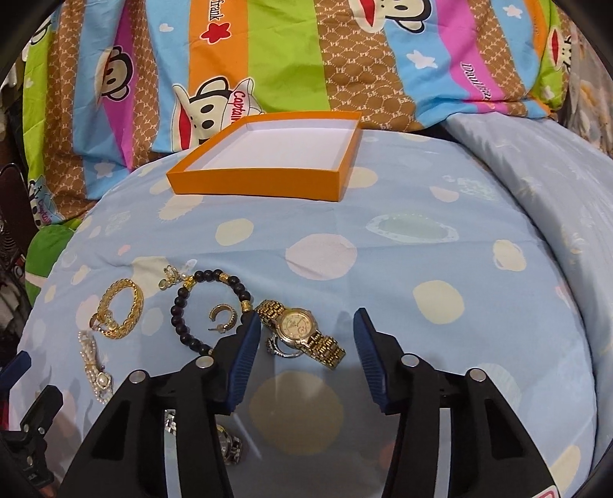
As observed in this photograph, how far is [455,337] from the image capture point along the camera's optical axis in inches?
4.41

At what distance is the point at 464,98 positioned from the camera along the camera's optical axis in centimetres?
29.2

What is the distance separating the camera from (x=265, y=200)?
0.714 ft

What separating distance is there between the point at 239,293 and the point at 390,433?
12.2 centimetres

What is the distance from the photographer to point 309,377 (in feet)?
0.368

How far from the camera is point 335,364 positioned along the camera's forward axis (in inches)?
4.50

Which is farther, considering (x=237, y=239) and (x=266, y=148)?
(x=266, y=148)

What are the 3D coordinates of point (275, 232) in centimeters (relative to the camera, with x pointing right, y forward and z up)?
(-2.5, 18.7, 2.0)

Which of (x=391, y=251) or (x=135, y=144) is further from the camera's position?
(x=135, y=144)

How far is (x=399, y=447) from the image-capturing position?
0.139 ft

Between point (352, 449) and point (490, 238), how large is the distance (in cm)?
18.4

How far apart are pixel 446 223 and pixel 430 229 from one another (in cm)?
2.0

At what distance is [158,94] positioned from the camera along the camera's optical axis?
38.0 cm

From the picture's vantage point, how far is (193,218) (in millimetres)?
216

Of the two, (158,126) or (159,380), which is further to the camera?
(158,126)

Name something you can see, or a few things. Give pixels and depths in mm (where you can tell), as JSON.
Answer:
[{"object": "orange box", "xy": [268, 184], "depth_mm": 211}, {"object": "dark bead bracelet", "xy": [211, 307]}, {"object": "pearl strand", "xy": [94, 364]}, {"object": "gold watch", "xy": [301, 331], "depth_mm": 124}, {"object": "gold chain bracelet", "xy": [119, 308]}]

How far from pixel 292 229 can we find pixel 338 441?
151 mm

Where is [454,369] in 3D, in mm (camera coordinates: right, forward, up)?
(80, 100, -60)
